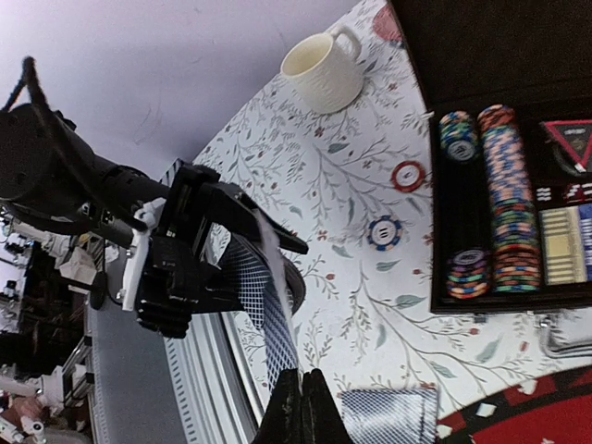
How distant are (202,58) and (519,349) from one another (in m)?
0.696

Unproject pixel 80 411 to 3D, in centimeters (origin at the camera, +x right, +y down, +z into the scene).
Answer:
(-66.5, 58.2, 68.1)

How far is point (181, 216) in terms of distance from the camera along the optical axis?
0.631 ft

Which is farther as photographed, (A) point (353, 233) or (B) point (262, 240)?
(A) point (353, 233)

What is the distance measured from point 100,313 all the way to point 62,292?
3081 millimetres

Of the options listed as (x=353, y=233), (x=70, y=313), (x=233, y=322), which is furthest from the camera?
(x=70, y=313)

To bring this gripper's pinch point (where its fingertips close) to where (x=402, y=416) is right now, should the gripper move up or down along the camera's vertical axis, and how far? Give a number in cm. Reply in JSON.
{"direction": "down", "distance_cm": 12.9}

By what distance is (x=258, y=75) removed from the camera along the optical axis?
2.128 ft

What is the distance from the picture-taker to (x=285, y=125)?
510mm

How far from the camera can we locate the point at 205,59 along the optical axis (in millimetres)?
580

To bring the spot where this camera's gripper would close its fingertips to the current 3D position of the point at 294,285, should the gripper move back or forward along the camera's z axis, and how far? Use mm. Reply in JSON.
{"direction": "forward", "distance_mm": 94}

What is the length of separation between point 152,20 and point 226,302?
1.853 feet

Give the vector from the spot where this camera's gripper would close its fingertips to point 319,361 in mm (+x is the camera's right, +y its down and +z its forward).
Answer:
(22, 100, 226)

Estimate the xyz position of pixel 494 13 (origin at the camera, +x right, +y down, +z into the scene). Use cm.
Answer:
(19.2, -20.2, 22.0)

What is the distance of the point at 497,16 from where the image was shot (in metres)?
0.220

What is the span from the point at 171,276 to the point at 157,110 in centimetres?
61.1

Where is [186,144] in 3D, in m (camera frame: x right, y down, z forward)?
(-0.263, -0.179, 0.700)

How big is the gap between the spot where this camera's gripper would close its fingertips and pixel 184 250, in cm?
8.8

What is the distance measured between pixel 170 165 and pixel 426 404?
28.18 inches

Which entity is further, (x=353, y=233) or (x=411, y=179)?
(x=353, y=233)

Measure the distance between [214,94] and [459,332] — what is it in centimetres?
63.8

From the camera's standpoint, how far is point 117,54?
0.493 metres

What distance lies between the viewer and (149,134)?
645 millimetres

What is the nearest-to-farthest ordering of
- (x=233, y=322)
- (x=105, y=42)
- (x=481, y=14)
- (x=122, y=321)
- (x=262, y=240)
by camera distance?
1. (x=262, y=240)
2. (x=481, y=14)
3. (x=233, y=322)
4. (x=105, y=42)
5. (x=122, y=321)

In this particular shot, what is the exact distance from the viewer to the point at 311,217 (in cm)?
40.2

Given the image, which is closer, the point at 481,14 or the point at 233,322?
the point at 481,14

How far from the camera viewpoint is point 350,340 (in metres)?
0.309
